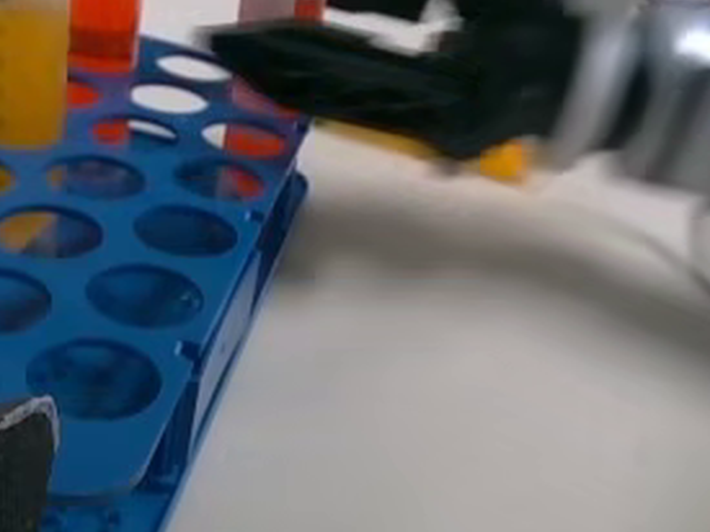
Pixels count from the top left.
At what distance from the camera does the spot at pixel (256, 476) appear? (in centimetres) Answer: Approximately 26.5 centimeters
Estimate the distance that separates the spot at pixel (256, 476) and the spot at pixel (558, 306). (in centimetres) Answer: Approximately 15.6 centimeters
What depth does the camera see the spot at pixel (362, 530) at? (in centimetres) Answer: Approximately 25.6 centimeters
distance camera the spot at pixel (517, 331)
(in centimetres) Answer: Approximately 35.5 centimeters
